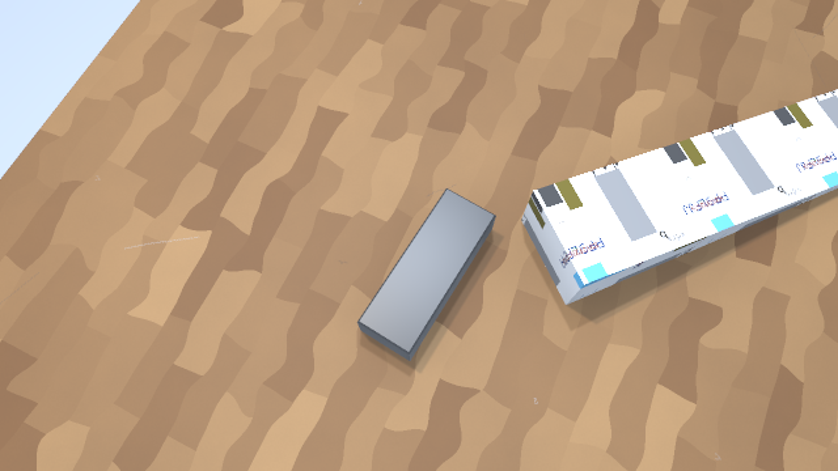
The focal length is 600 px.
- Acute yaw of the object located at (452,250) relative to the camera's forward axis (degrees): 32
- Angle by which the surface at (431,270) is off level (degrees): 0
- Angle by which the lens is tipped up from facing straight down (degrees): 21
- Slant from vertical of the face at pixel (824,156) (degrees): 81
